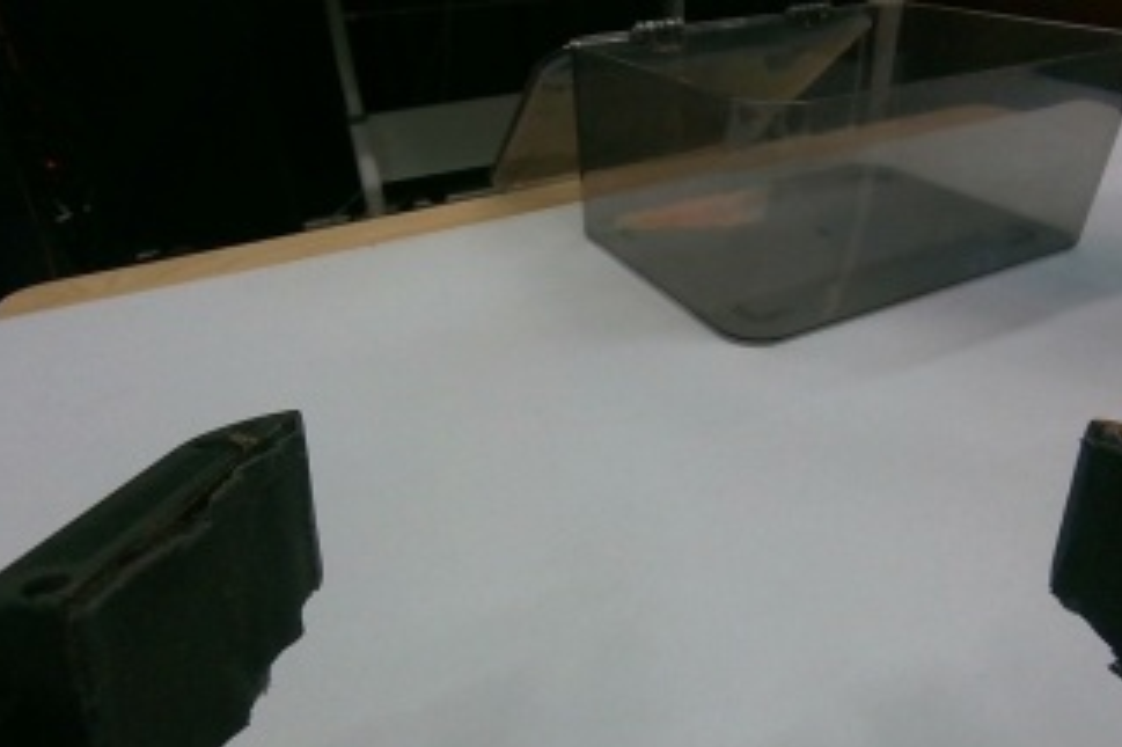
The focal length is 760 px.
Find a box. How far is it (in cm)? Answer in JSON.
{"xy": [842, 154], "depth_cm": 28.3}
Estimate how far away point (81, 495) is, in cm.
25.7
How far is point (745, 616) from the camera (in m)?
0.205
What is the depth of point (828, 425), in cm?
27.5
